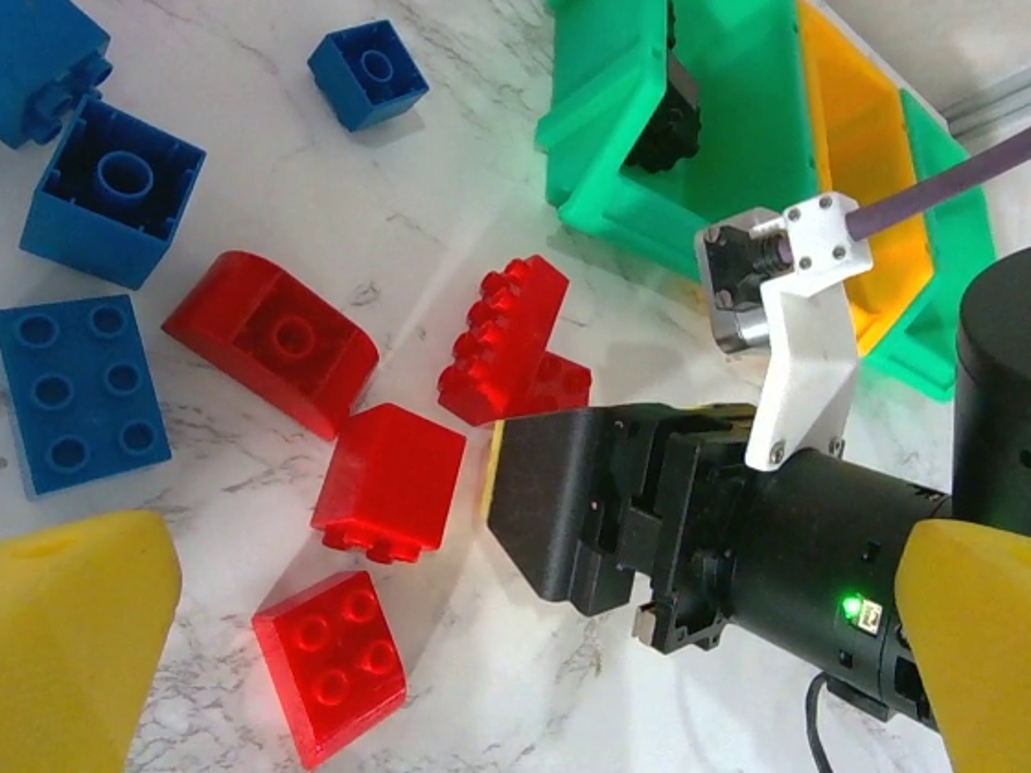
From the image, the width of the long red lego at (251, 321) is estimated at 3.6 centimeters.
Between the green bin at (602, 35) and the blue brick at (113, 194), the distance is 23.5 centimeters.
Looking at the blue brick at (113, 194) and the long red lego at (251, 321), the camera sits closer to the blue brick.
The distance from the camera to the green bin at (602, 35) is 34.0 centimeters.
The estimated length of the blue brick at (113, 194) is 4.5 centimeters.
